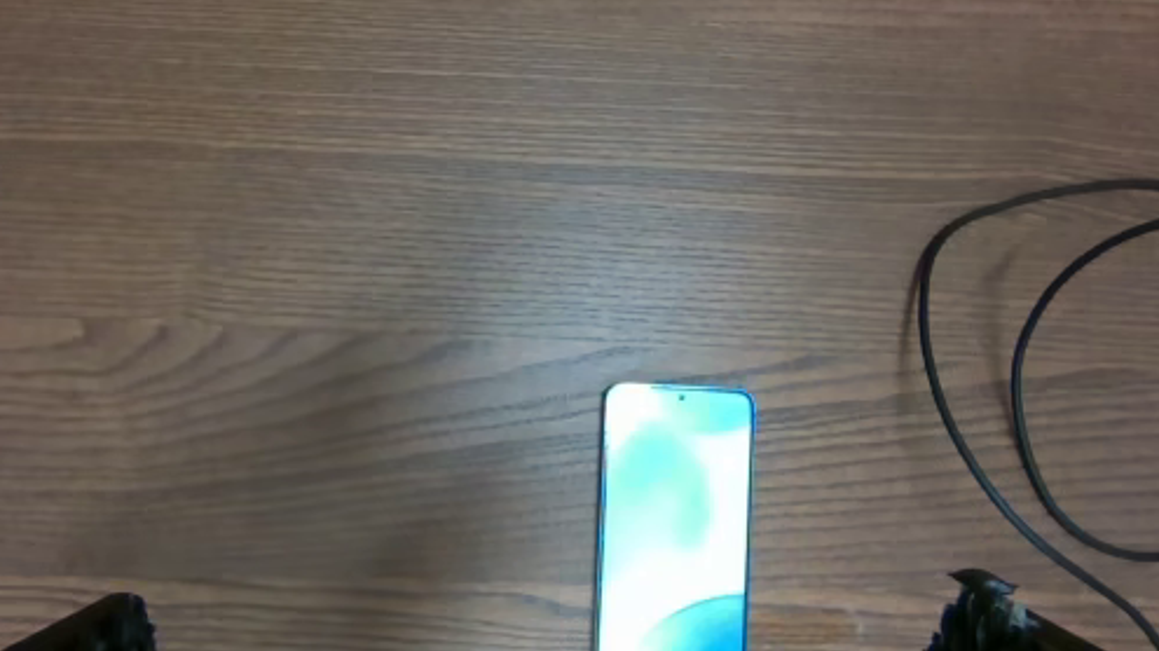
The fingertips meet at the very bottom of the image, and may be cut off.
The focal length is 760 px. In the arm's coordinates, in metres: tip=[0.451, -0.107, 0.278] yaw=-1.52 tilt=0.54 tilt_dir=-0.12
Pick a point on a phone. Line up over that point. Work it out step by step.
Phone: at (675, 446)
Where the gripper would land: (461, 476)
Error right in the picture: about 0.104 m
Error up in the picture: about 0.017 m
Picture right, in the arm's axes = (cos(yaw), sin(yaw)) = (cos(-1.52), sin(-1.52)) = (0.051, -0.999)
Picture up, in the arm's axes = (-sin(yaw), cos(yaw)) = (0.999, 0.051)
Move = error right * picture right + error up * picture up = 0.104 * (0.051, -0.999) + 0.017 * (0.999, 0.051) = (0.022, -0.103) m
New position = tip + move = (0.451, -0.107) + (0.022, -0.103) = (0.473, -0.210) m
Length of the move = sqrt(0.022^2 + (-0.103)^2) = 0.105 m
Already lined up (within 0.02 m)? 0.105 >= 0.02, so no
